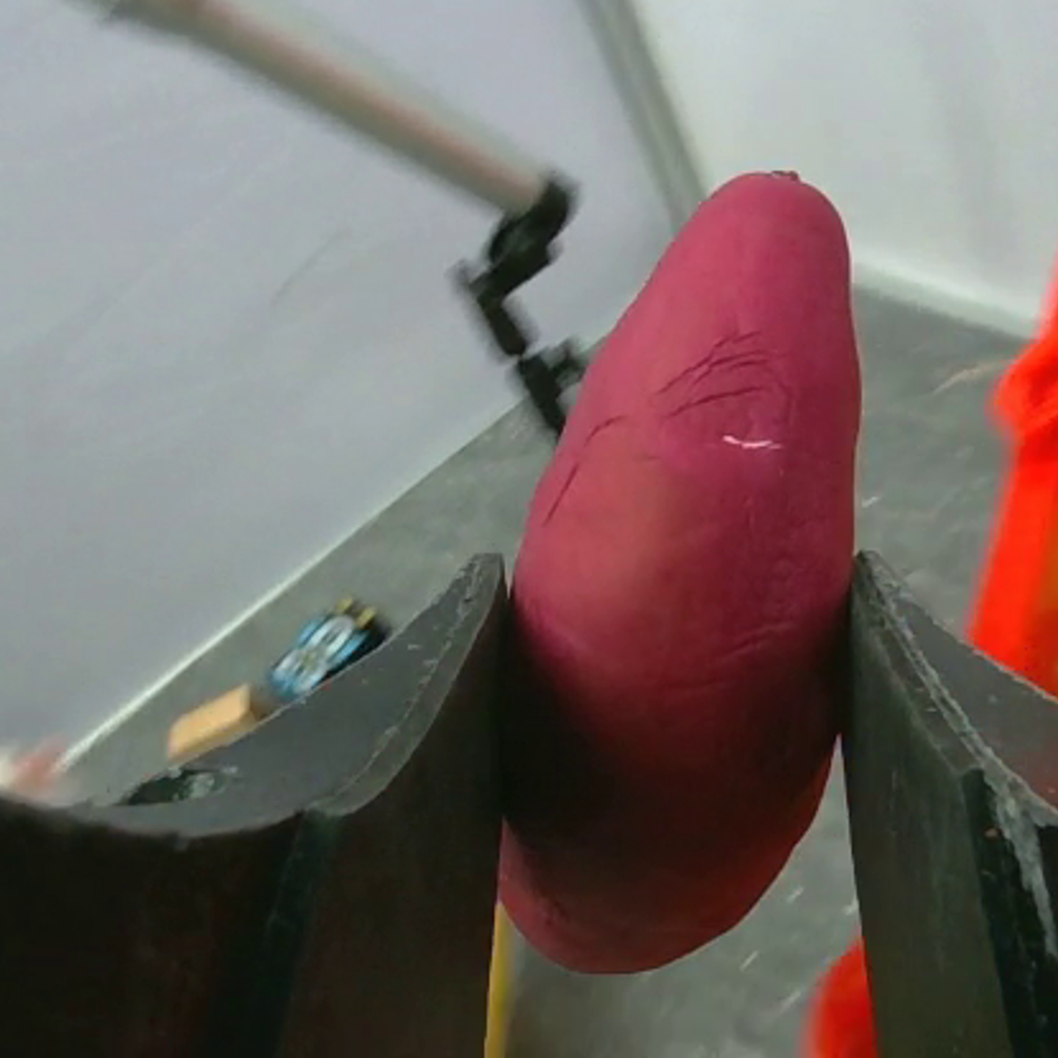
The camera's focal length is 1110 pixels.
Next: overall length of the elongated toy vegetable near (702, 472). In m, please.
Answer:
~0.095 meters.
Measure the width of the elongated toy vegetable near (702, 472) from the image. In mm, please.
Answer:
~38 millimeters.
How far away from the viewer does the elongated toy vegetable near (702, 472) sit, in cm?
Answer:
~11.9 centimeters.
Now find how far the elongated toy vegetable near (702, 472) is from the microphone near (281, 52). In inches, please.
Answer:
~14.7 inches.
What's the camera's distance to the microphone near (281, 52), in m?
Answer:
~0.419 meters.
